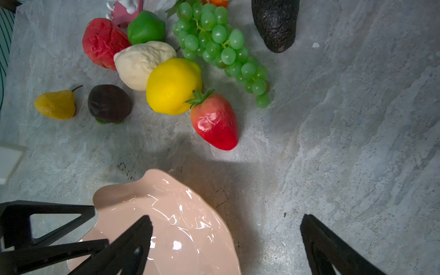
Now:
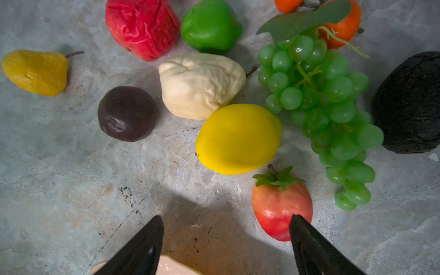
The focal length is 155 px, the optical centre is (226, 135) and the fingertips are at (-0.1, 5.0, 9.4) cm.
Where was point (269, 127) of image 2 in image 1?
[184, 66]
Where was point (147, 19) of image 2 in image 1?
[105, 38]
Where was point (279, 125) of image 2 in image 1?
[194, 65]
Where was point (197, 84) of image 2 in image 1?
[134, 57]
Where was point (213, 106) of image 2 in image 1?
[150, 70]
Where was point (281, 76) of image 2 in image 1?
[182, 32]
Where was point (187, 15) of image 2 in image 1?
[128, 28]
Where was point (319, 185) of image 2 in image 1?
[245, 101]
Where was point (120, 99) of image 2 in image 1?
[98, 89]
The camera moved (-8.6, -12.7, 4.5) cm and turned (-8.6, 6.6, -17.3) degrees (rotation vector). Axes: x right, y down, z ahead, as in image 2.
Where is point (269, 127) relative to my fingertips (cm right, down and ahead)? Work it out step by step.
Match in image 1: (184, 66)
Lens distortion: small
Without the rotation = (184, 66) rotated by (8.6, -6.6, 17.3) degrees = (189, 19)
Shift in y = 19 - 127 = -108 px
Pixels from centre = 19 - 135 = -116 px
Depth = (focal length · move down - pixels from centre · move ahead) / shift = (155 · (-12.7) - (-116) · 4.5) / (-108) = (-1968.5 - (-522)) / (-108) = -1446.5 / (-108) = 13.4 cm
Right of the camera = (x - centre x) · depth / focal length = (269 - 226) · 13.4 / 155 = 3.7 cm
Down from the camera = (y - centre y) · depth / focal length = (127 - 135) · 13.4 / 155 = -0.7 cm
From the fingertips = (right, down, depth) - fingertips = (3.7, -0.7, 13.4) - (-0.1, 5.0, 9.4) = (3.8, -5.7, 4.0) cm
Between the fingers? no
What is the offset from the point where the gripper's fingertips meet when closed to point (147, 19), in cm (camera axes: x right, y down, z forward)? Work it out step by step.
Match in image 1: (105, 38)
Lens distortion: small
Without the rotation = (105, 38) rotated by (8.6, -6.6, 17.3) degrees = (101, -56)
Shift in y = -56 - 19 = -75 px
Pixels from centre = -56 - 135 = -191 px
Depth = (focal length · move down - pixels from centre · move ahead) / shift = (155 · (-12.7) - (-191) · 4.5) / (-75) = (-1968.5 - (-859.5)) / (-75) = -1109 / (-75) = 14.8 cm
Right of the camera ≈ -7.5 cm
Down from the camera ≈ -10.4 cm
From the fingertips = (right, down, depth) - fingertips = (-7.5, -10.4, 14.8) - (-0.1, 5.0, 9.4) = (-7.4, -15.4, 5.4) cm
Between the fingers? no
